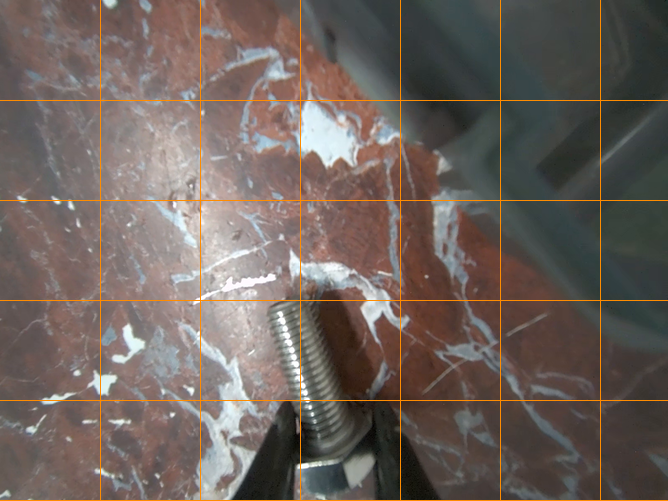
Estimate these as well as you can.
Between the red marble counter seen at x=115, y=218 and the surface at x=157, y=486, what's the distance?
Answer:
4.1 inches
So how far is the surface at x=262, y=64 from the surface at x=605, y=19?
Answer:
3.5 inches
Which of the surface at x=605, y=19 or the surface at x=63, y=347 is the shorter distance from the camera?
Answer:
the surface at x=605, y=19
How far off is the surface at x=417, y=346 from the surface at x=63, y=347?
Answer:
5.4 inches
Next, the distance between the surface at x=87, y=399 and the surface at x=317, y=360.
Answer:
4.1 inches
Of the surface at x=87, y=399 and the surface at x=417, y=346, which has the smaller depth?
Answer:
the surface at x=417, y=346
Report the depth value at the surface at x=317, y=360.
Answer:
3.3 inches
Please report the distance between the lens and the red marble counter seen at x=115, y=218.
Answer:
3.9 inches
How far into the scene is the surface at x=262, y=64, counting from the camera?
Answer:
3.3 inches
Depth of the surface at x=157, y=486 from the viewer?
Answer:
4.6 inches
